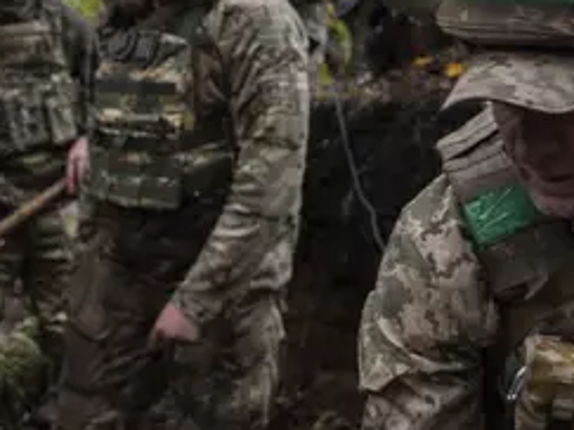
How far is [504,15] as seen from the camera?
1789mm

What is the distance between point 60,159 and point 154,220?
172 centimetres

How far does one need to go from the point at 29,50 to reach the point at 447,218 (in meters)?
3.82

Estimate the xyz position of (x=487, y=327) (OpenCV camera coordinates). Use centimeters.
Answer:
(32, 18, 203)

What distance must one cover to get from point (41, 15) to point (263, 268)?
2261 mm

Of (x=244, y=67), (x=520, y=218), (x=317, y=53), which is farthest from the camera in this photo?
(x=317, y=53)

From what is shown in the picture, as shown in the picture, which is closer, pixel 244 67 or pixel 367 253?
pixel 244 67

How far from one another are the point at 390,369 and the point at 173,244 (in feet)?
7.04

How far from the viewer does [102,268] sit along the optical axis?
13.8 ft

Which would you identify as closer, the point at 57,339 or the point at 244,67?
the point at 244,67

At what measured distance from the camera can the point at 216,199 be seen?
4.08 metres

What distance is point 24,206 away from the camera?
541cm

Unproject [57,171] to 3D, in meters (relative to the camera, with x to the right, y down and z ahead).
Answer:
(-1.03, -0.20, 5.70)

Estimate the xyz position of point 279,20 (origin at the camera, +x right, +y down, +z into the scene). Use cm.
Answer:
(-2, -58, 379)

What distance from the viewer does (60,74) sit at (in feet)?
18.3

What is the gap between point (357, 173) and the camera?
553 centimetres

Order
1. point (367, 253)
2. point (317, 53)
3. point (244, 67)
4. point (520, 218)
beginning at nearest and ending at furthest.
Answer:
point (520, 218) < point (244, 67) < point (367, 253) < point (317, 53)

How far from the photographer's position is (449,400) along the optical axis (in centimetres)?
203

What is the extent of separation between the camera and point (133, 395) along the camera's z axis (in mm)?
4320

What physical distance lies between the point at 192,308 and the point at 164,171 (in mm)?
516

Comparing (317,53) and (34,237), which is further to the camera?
(317,53)

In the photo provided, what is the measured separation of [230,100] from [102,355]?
997 mm

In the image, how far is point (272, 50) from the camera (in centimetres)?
377
